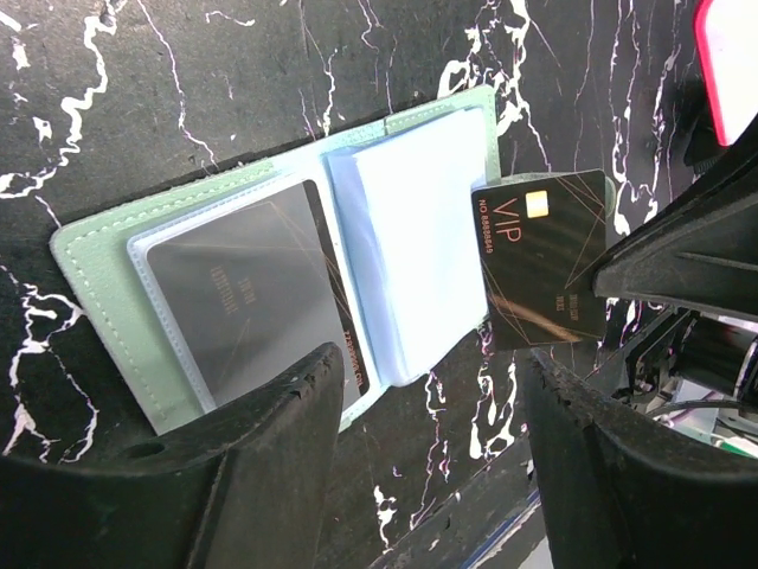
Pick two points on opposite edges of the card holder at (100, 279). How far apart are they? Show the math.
Real size ≈ 13.6 cm
Opposite edges: (111, 357), (476, 235)
Apparent size = √((476 − 111)² + (357 − 235)²) = 385 px
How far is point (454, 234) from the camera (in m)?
0.205
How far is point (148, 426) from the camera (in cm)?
14.7
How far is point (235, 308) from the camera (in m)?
0.148
